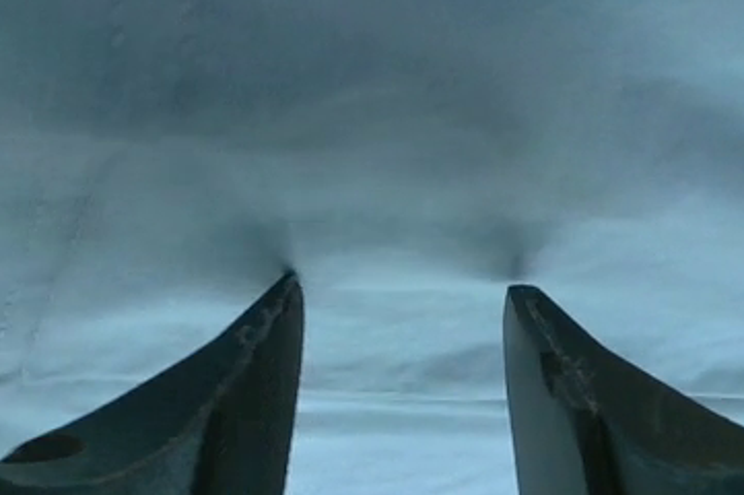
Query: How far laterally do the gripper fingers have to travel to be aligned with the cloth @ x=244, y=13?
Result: 21 millimetres to the left
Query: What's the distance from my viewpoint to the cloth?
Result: 108 millimetres
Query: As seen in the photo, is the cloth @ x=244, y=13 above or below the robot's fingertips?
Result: above
